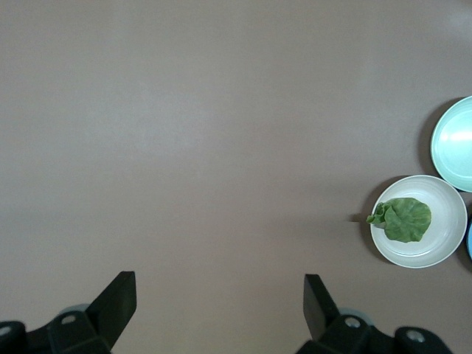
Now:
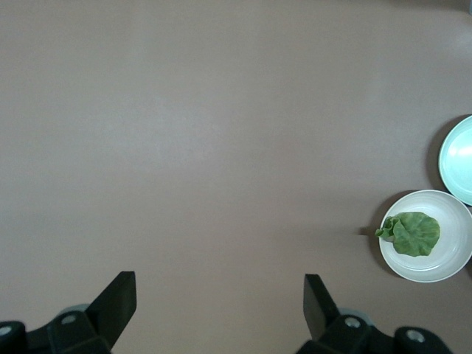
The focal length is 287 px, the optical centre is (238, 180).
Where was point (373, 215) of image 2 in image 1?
[365, 202]
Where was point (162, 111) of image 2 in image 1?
[147, 97]
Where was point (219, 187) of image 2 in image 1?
[207, 175]
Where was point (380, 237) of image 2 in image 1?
[372, 223]
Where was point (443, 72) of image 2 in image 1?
[436, 54]
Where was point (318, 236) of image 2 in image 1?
[309, 223]
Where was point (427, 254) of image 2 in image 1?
[418, 239]
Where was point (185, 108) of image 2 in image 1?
[170, 93]
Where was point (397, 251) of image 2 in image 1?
[389, 238]
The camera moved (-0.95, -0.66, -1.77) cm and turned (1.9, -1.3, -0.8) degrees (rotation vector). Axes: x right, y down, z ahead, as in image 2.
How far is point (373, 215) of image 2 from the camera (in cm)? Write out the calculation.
Match in image 1: (365, 202)
Lens distortion: small
Corrected for the turn = (365, 202) rotated by (-1.9, 1.3, 0.8) degrees = (373, 214)
Shift in y = 214 - 215 = -1 px, too small to triangulate
Estimated depth ≈ 62.0 cm
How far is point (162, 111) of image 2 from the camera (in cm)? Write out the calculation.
Match in image 1: (147, 97)
Lens distortion: small
Corrected for the turn = (147, 97) rotated by (-1.9, 1.3, 0.8) degrees = (156, 107)
Shift in x = 156 - 162 = -6 px, too small to triangulate
Estimated depth ≈ 63.0 cm
